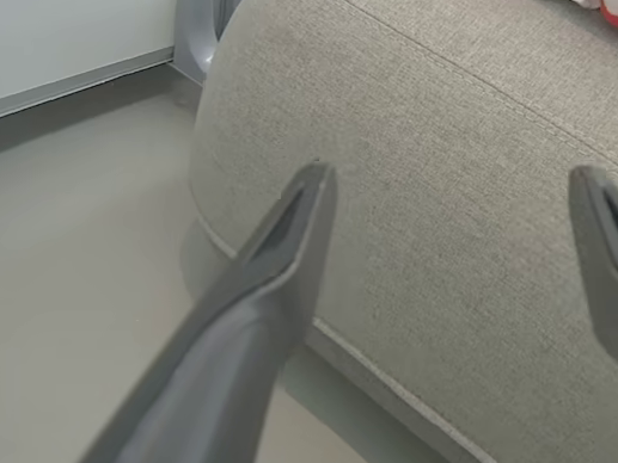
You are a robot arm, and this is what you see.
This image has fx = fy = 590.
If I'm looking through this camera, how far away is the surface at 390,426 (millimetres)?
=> About 509 millimetres.
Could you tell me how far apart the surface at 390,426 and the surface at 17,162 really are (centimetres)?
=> About 43.3 centimetres.
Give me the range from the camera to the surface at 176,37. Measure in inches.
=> About 26.5 inches.
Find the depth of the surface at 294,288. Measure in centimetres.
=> About 8.6 centimetres.
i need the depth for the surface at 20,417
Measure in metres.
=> About 0.471 metres.
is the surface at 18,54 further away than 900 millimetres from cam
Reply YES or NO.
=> NO.
